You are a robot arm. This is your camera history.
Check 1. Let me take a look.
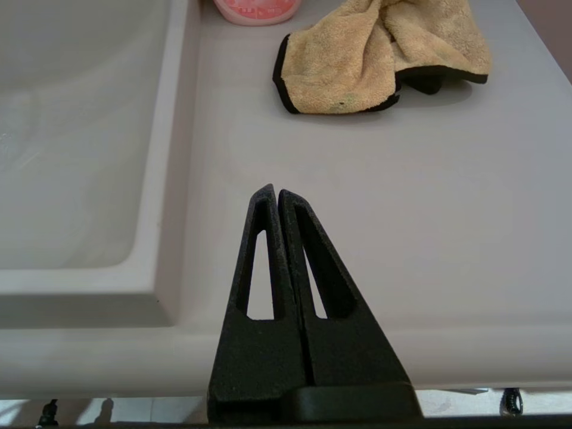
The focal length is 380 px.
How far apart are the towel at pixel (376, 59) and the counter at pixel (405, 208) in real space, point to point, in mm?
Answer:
131 millimetres
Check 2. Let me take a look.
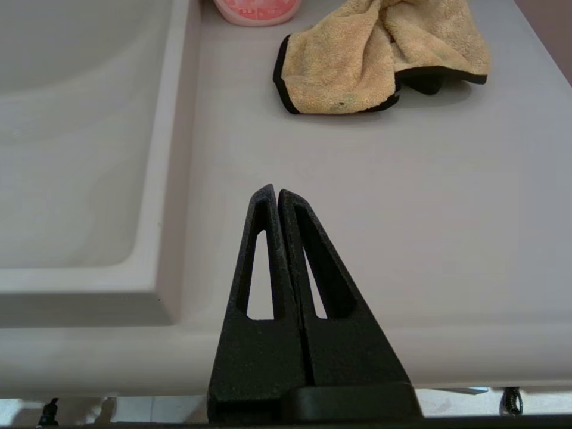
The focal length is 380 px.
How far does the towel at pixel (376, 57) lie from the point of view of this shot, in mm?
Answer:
330 millimetres
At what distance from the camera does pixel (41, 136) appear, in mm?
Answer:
371 millimetres
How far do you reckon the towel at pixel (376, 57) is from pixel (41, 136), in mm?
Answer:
332 millimetres
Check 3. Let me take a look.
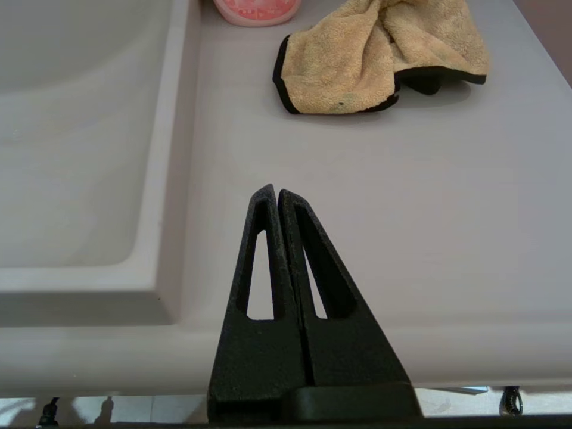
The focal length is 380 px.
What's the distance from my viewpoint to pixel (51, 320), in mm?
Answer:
213 millimetres
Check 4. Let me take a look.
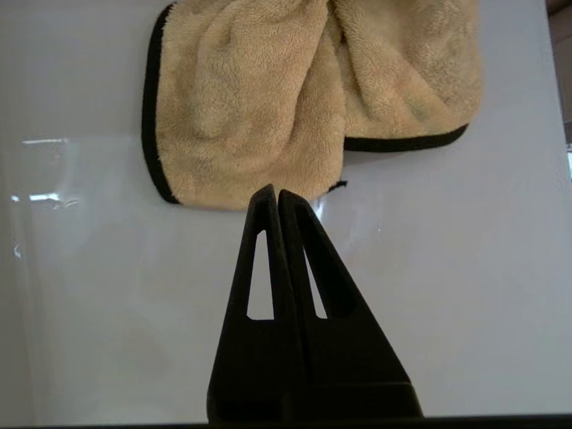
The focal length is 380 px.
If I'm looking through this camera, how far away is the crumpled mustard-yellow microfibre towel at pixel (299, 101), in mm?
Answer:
196 millimetres
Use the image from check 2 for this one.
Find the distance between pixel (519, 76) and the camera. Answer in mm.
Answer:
375 millimetres
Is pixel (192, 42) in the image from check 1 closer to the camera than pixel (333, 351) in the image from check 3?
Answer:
Nope
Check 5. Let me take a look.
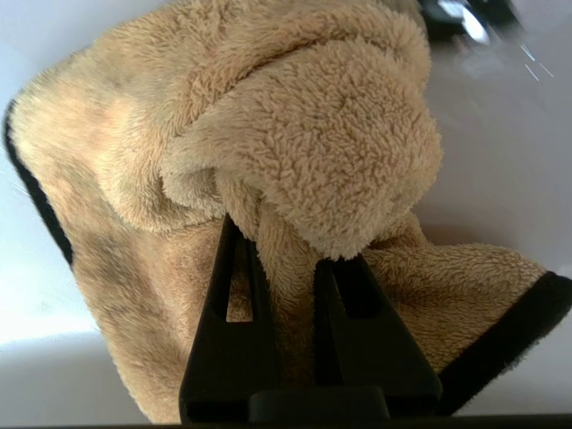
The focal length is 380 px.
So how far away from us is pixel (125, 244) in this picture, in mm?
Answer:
131 millimetres
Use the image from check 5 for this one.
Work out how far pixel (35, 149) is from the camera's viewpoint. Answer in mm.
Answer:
121 millimetres
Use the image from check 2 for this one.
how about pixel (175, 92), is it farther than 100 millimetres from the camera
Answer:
Yep
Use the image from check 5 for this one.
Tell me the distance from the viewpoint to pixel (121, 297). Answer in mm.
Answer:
133 millimetres
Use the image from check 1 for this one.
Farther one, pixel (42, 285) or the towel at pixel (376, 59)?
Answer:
The towel at pixel (376, 59)
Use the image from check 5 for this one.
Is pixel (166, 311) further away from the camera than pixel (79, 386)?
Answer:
Nope
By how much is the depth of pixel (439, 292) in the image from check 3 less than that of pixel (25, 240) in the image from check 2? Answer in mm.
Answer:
41 millimetres
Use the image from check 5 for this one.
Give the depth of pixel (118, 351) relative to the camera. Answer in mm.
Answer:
133 millimetres
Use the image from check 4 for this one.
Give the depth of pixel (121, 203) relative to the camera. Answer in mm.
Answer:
199 millimetres
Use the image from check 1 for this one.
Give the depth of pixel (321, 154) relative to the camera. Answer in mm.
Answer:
313 millimetres
